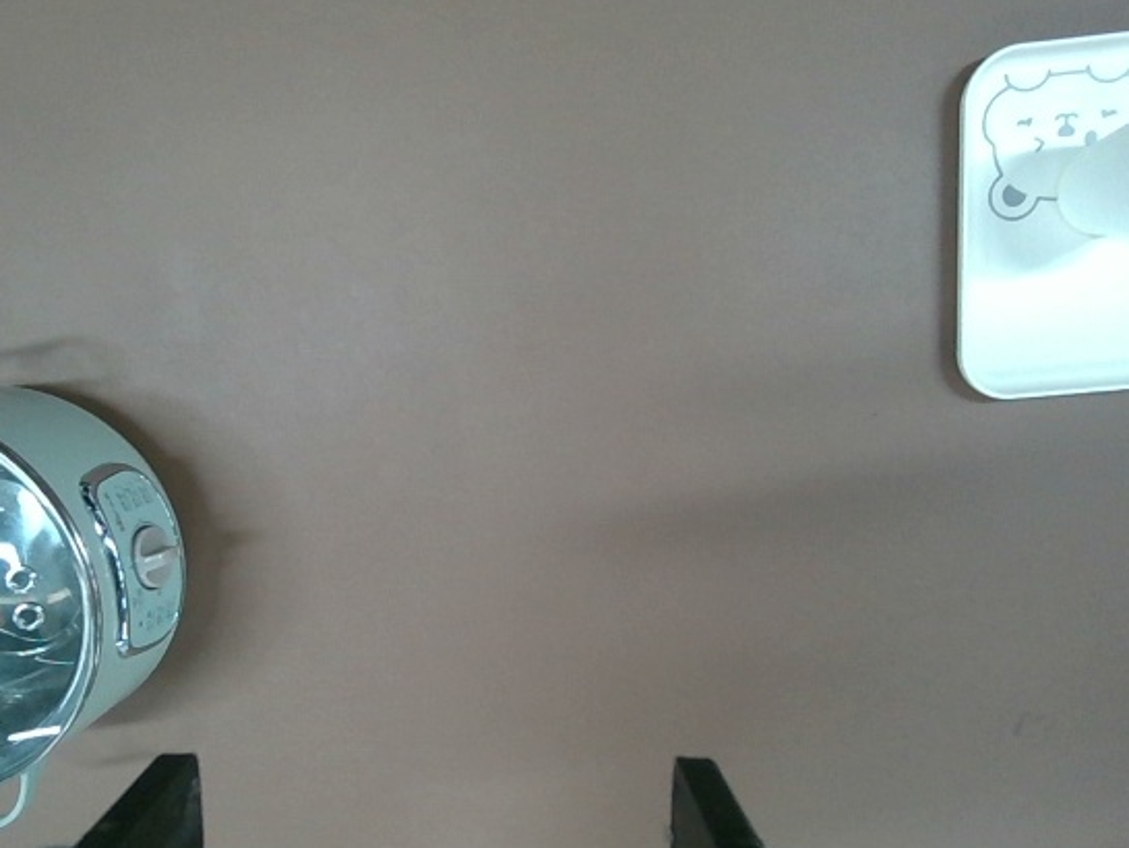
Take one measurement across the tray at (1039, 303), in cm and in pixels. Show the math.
Actual span: about 22.2 cm
Edges: (1048, 42), (1048, 396)
Span in the image = 396 - 42 = 354 px
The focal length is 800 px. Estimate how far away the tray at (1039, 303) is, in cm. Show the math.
Distance = focal length * actual span / span in the image = 800 * 22.2 / 354 = 50.2 cm
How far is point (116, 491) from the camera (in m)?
0.496
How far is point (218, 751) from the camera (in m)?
0.620
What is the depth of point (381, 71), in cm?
52.9
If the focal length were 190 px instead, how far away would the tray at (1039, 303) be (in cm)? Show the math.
Distance = focal length * actual span / span in the image = 190 * 22.2 / 354 = 11.9 cm
